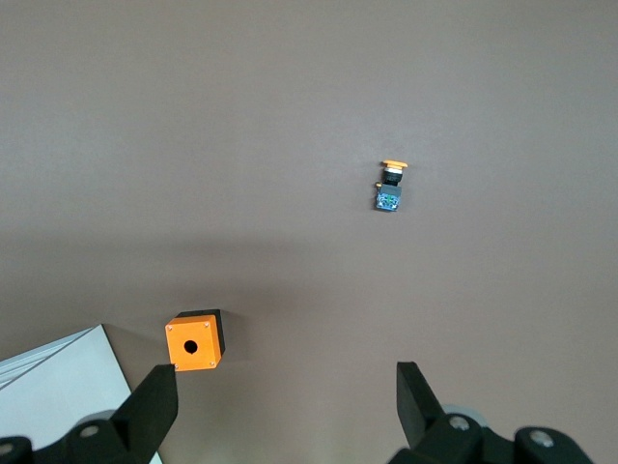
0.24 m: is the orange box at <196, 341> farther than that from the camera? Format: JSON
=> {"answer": true}
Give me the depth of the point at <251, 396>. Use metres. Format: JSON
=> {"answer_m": 0.660}
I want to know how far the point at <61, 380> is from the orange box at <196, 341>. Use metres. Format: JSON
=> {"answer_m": 0.185}
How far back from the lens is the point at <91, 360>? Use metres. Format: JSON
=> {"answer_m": 0.590}
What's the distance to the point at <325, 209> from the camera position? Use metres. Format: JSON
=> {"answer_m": 0.612}
